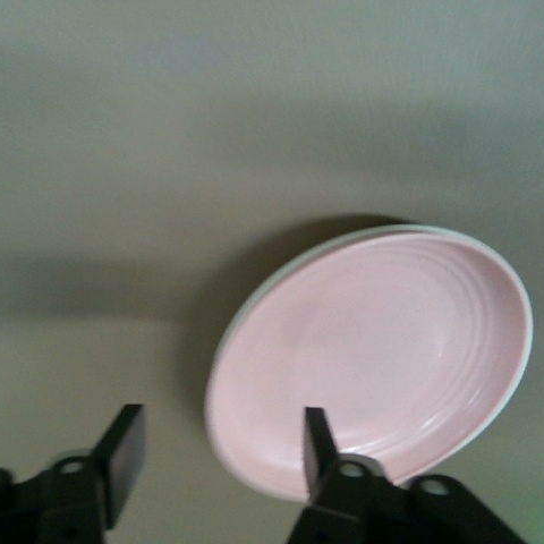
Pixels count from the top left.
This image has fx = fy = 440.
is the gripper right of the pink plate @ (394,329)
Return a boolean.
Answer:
False
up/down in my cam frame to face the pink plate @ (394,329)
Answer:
Up.
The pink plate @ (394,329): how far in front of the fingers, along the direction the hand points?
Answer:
Around 10.1 cm.
